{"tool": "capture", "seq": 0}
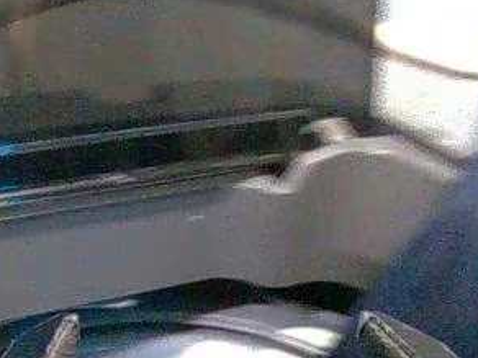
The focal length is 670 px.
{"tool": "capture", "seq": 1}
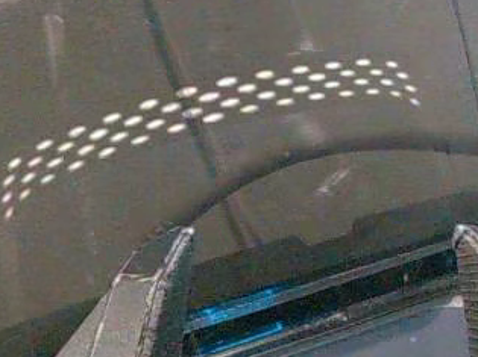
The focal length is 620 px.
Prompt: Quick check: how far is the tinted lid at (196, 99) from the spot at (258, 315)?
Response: 14.9cm

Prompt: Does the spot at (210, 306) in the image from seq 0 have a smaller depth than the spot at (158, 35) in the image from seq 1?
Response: no

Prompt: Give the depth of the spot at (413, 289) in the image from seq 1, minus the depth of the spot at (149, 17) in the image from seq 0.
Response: 6.7cm

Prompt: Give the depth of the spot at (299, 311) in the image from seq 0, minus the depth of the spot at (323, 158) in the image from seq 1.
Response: 6.7cm

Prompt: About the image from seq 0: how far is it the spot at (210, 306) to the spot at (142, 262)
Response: 11.4cm

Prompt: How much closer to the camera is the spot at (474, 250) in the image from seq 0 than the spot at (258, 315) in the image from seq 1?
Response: 5.6cm

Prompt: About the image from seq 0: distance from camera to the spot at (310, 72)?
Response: 40.3cm

